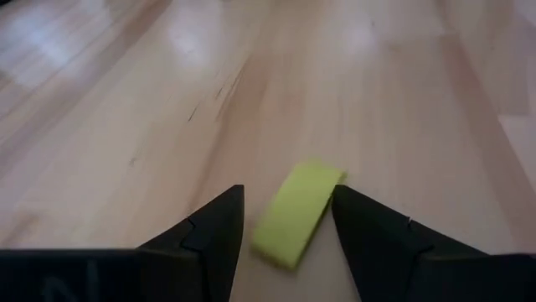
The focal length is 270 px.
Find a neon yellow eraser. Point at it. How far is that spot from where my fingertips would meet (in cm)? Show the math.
Where the fingertips would meet: at (294, 201), depth ≈ 11.0 cm
Neon yellow eraser: at (297, 213), depth ≈ 10.7 cm
Forward = object depth - fingertip depth = 10.7 - 11.0 = -0.3 cm
Right of the fingertips ≈ 0.1 cm
Down from the fingertips ≈ 0.4 cm
Straight-line distance = √(forward² + right² + down²) = √((-0.3)² + 0.1² + 0.4²) = 0.5 cm
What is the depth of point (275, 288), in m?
0.09
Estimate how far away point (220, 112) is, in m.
0.15
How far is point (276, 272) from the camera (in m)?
0.10
